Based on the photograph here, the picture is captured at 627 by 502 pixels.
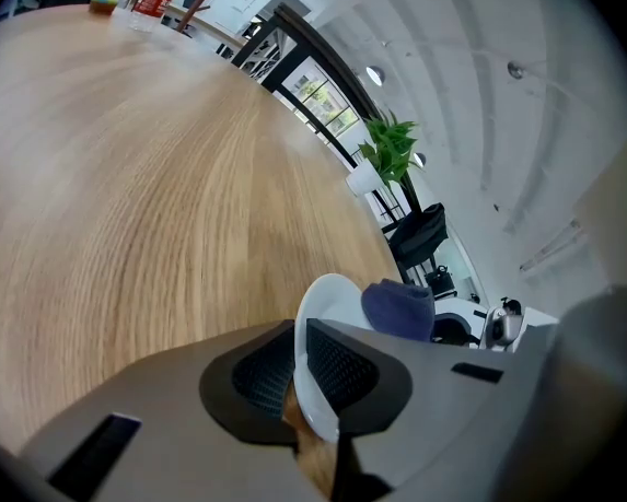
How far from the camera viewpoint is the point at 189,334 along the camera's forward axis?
0.060m

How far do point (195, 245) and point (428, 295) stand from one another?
0.182 m

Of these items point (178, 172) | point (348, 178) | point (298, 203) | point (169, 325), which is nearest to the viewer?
point (169, 325)

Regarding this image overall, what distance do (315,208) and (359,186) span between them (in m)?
0.334

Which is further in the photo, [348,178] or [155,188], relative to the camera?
[348,178]

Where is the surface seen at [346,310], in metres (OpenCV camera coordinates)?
(0.033, 0.059, 0.161)

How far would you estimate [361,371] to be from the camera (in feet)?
0.208

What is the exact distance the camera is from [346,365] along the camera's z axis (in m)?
0.073

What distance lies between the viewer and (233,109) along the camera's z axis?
6.61 inches

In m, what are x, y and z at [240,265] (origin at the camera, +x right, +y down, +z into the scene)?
(-0.046, 0.009, 0.099)

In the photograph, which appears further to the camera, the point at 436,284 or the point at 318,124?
the point at 436,284

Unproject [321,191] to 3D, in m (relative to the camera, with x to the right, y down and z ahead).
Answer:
(0.014, -0.102, 0.274)

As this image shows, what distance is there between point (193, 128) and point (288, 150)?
16.8 centimetres

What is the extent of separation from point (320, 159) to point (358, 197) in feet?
0.729

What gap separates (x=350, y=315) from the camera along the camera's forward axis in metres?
0.162

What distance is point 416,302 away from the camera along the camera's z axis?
0.134 metres

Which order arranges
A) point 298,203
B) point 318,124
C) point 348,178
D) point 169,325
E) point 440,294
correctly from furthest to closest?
point 440,294 > point 318,124 > point 348,178 > point 298,203 > point 169,325

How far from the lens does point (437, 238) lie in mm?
1188

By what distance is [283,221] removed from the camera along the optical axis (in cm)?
15.5

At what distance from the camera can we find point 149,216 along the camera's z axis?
0.062m

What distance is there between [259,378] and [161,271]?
0.069m

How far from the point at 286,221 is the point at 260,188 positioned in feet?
0.133
